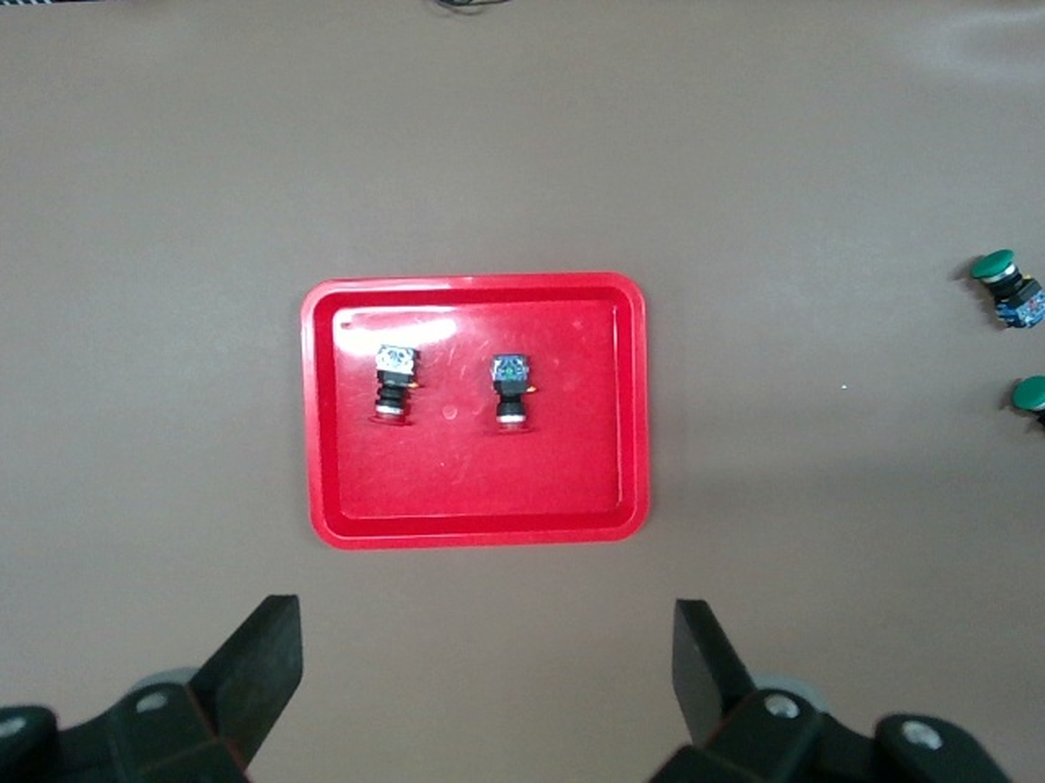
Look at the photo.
Does the width of the red tray exceed 160 mm? Yes or no?
=> yes
